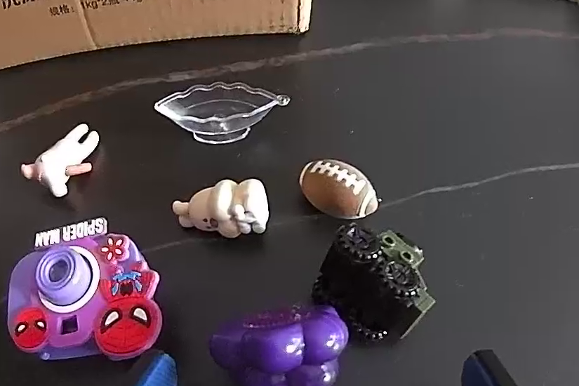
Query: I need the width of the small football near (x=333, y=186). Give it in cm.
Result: 2.0 cm.
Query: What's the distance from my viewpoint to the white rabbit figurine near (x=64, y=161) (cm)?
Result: 16.7 cm.
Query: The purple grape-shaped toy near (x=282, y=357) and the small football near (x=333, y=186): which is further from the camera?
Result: The small football.
